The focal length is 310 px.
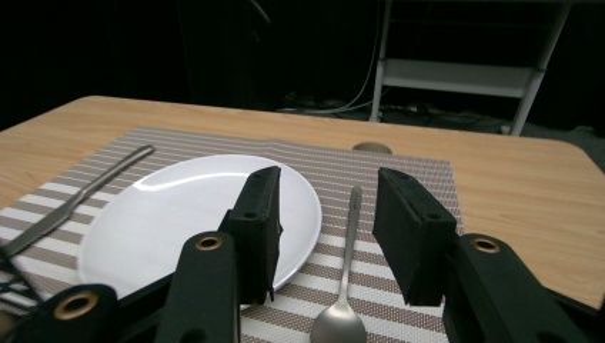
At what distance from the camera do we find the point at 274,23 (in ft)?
5.447

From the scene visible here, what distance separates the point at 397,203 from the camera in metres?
0.085

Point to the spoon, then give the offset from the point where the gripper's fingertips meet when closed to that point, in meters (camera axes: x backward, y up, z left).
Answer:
(350, 236), offset (-0.154, -0.049, -0.033)

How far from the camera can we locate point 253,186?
0.088m

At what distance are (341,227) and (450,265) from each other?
214 mm

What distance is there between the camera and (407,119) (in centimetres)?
185.7

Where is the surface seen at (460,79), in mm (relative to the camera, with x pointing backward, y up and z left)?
(-1564, 466, -802)

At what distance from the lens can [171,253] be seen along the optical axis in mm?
259

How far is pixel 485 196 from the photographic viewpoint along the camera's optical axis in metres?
0.313

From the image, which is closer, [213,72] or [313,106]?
[213,72]

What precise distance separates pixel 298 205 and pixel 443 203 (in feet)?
0.468

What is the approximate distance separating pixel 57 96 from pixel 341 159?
136.7cm

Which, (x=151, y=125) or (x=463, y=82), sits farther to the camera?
(x=463, y=82)

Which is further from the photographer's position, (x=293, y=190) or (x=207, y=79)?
(x=207, y=79)

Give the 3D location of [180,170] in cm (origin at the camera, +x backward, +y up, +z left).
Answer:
(-34.1, 0.0, 13.4)

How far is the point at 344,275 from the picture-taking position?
0.773 ft

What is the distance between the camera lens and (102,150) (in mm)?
412

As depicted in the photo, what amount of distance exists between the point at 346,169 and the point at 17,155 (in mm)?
432
